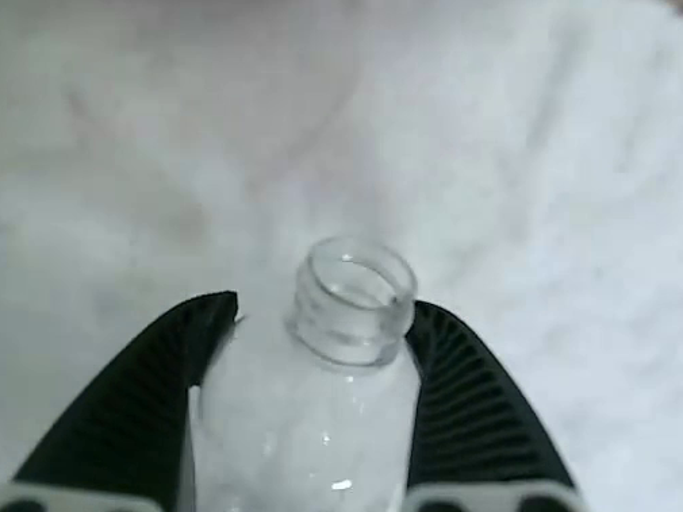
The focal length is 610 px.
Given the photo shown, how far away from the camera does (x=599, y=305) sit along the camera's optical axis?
14.7 cm

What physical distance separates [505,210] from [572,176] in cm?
1.5

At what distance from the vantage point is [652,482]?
178mm

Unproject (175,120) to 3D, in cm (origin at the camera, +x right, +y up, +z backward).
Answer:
(-3.4, 2.8, -12.4)

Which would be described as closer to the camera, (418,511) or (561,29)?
(418,511)

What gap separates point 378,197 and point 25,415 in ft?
0.386

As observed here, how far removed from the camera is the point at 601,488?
0.179m

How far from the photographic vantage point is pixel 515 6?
11.2 centimetres

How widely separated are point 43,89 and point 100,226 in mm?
32

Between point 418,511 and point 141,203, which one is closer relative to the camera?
point 418,511

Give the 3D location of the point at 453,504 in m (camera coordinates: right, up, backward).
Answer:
(0.014, -0.032, -0.079)

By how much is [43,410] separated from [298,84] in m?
0.117

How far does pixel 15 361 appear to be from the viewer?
159 mm

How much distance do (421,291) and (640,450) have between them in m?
0.082

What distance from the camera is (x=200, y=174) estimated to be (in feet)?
0.428

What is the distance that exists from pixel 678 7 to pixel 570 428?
0.352 ft

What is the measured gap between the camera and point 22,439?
0.174 meters

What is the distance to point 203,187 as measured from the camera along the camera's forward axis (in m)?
0.132

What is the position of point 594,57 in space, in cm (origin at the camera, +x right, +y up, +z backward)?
(4.8, 3.8, -11.7)

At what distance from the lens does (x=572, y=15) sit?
11.3cm
